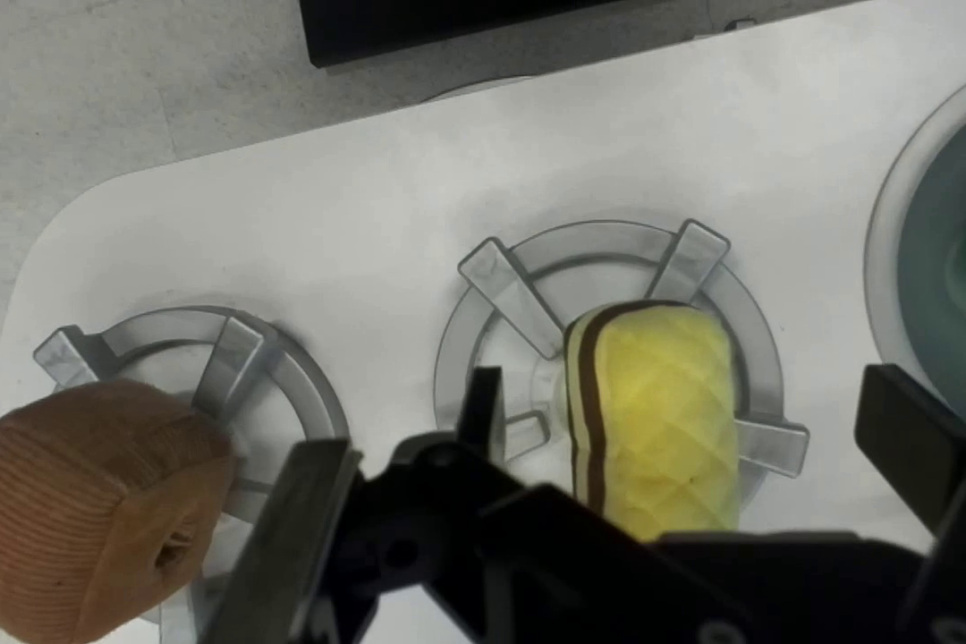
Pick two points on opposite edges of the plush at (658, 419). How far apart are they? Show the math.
True size ≈ 4.8 cm
Opposite edges: (567, 427), (734, 413)
Size in the image = √((734 - 567)² + (427 - 413)²) = 168 px
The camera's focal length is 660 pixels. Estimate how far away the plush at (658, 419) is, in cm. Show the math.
Depth = focal length · true size / size in the image = 660 · 4.8 / 168 = 18.9 cm
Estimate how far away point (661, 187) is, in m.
0.25
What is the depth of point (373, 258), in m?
0.26
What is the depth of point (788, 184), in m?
0.24
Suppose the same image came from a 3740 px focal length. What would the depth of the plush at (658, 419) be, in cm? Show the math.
Depth = focal length · true size / size in the image = 3740 · 4.8 / 168 = 106.9 cm
